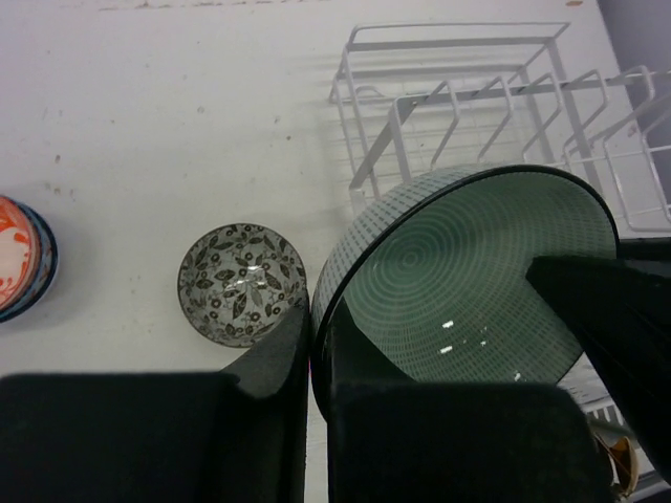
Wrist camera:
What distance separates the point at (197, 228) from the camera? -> 463 millimeters
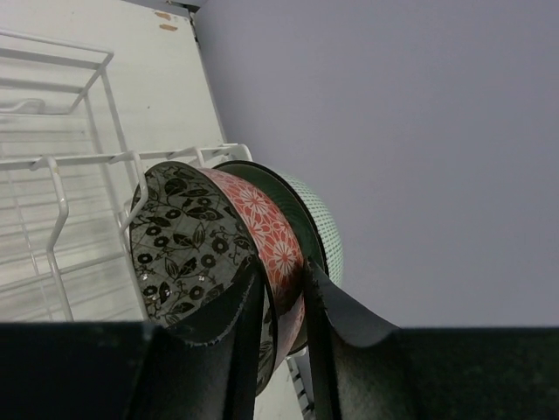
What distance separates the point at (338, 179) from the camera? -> 498 millimeters
